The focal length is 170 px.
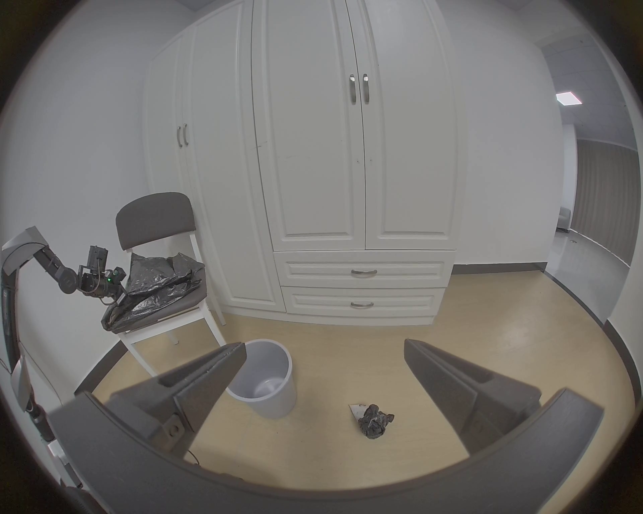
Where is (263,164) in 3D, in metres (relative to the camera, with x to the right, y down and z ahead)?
(-0.227, -0.362, 0.606)

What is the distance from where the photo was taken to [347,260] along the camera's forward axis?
722 millimetres

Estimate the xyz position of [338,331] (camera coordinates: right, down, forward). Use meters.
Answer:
(0.086, 0.389, 0.879)

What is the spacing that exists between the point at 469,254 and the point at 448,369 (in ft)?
5.247

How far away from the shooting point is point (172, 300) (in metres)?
0.435

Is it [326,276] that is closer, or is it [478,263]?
[326,276]

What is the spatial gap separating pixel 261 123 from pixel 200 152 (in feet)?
1.064

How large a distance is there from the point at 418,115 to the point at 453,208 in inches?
14.56

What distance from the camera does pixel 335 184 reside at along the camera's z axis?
1.986ft

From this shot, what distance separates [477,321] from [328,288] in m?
0.911

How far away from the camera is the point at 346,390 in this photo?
0.577m

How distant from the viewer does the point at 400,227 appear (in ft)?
2.074

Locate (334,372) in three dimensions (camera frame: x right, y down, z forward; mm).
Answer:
(52, 487, 658)

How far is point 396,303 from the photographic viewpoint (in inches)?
30.74

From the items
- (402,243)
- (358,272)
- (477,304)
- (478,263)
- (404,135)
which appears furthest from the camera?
(478,263)

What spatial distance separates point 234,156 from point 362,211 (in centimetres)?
56.4

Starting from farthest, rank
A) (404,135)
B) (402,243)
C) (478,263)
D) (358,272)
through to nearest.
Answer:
(478,263)
(358,272)
(402,243)
(404,135)

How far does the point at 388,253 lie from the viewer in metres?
0.679

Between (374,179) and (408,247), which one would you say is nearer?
(374,179)

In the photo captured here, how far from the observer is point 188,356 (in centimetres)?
70.3

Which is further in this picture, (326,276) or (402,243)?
(326,276)

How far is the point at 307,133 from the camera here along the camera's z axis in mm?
537

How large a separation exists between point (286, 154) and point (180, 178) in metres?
0.587
